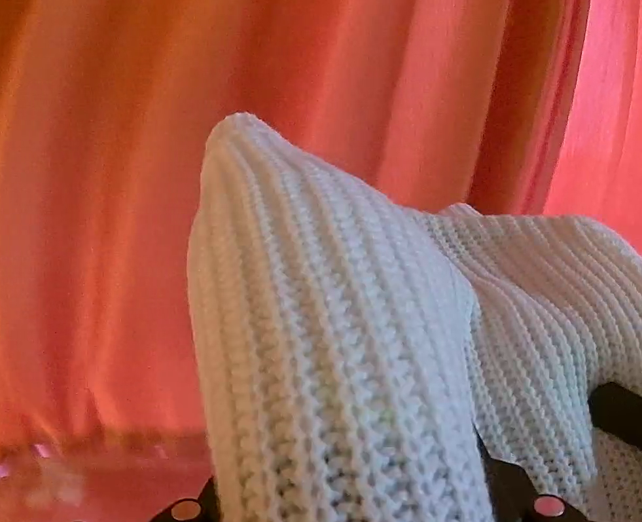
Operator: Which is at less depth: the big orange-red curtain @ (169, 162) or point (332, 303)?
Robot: Point (332, 303)
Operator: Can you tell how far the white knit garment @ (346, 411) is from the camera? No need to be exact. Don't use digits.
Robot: Eight centimetres
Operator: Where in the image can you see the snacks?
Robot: No snacks in this image
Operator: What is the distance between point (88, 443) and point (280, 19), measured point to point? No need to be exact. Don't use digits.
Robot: Sixty-seven centimetres
